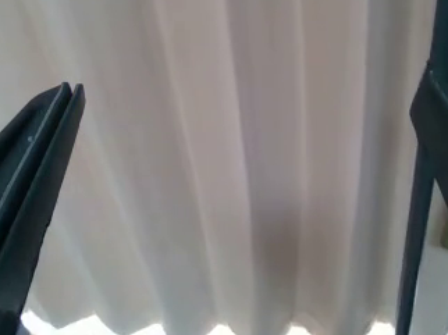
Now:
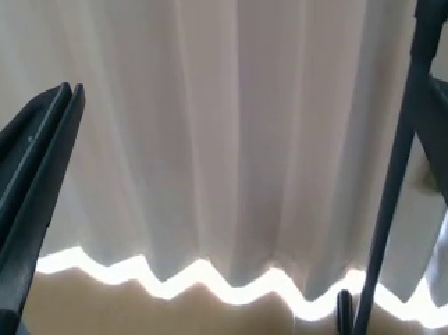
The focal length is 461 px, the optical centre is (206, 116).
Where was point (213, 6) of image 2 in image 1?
[212, 84]
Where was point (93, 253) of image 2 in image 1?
[109, 323]
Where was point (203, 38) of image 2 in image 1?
[204, 113]
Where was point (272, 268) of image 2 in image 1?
[294, 328]
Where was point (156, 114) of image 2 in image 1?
[162, 187]
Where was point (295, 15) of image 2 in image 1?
[295, 86]
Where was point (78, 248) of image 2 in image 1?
[93, 318]
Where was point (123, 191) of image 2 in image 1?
[134, 262]
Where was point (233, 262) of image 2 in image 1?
[252, 326]
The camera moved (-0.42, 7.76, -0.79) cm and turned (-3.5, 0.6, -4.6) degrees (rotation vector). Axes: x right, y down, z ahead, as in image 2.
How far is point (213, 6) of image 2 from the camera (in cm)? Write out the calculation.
Same point in image 1: (212, 84)
Lens distortion: small
Without the rotation = (212, 84) rotated by (3.5, -0.6, 4.6) degrees = (211, 56)
Disparity in y = 56 − 6 = 50 px
Pixels from centre = 56 − 116 = -60 px
Depth = (focal length × move down − pixels from centre × move ahead) / disparity = (461 × 7.76 − (-60) × (-0.79)) / 50 = (3577.36 − 47.4) / 50 = 3529.96 / 50 = 70.6 cm
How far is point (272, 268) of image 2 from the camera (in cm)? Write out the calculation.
Same point in image 1: (294, 328)
Lens distortion: small
Without the rotation = (294, 328) rotated by (3.5, -0.6, 4.6) degrees = (271, 300)
Disparity in y = 300 − 268 = 32 px
Pixels from centre = 300 − 116 = 184 px
Depth = (focal length × move down − pixels from centre × move ahead) / disparity = (461 × 7.76 − 184 × (-0.79)) / 32 = (3577.36 − (-145.36)) / 32 = 3722.72 / 32 = 116.3 cm
